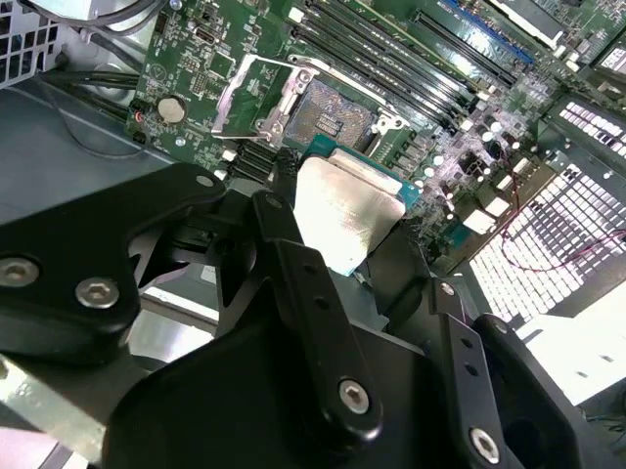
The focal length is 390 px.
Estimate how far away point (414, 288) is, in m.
0.126
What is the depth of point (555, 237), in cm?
27.1
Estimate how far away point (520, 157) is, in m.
0.311
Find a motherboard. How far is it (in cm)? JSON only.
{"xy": [435, 90], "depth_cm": 29.1}
